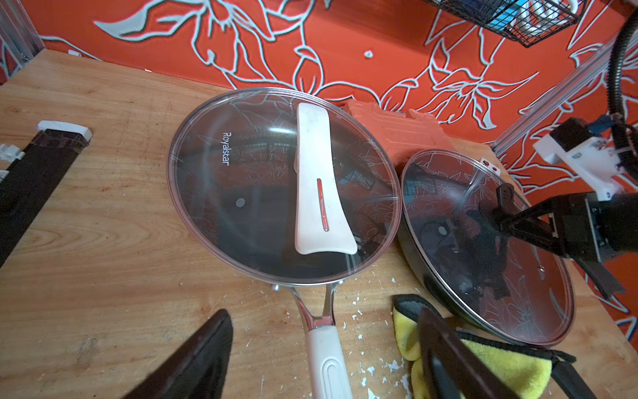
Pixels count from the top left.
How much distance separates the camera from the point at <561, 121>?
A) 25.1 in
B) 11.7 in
A
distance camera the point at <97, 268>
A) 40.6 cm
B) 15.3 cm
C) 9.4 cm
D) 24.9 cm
D
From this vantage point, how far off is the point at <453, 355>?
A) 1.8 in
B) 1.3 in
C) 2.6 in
C
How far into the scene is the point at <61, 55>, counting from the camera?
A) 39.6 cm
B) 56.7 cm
A
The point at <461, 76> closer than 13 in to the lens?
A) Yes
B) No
B
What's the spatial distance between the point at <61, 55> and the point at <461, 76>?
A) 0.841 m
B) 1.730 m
A
